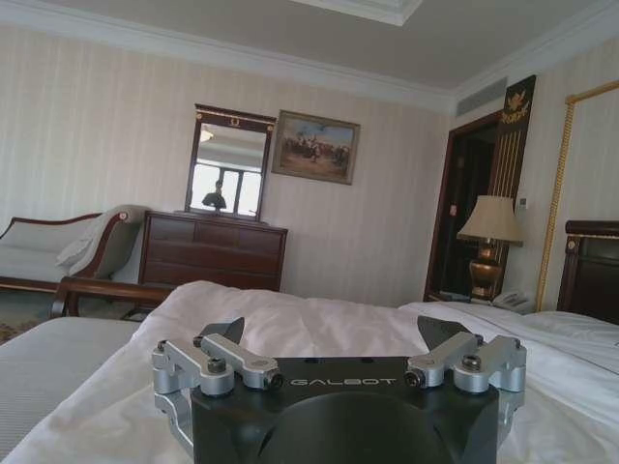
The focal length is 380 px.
Give me the depth of point (x=431, y=208). Measure in meters. Roughly is fine. Return JSON.
=> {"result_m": 4.0}
distance from point (x=431, y=208) to point (x=574, y=256)? Measure in meters. Roughly is fine. Return JSON.
=> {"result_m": 1.9}
please estimate depth for point (x=497, y=236)
Measure in meters. Roughly is fine. Return JSON.
=> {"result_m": 2.5}
Let me know the depth of point (x=370, y=61). Measure in meters. Roughly is fine. Return JSON.
=> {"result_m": 3.5}
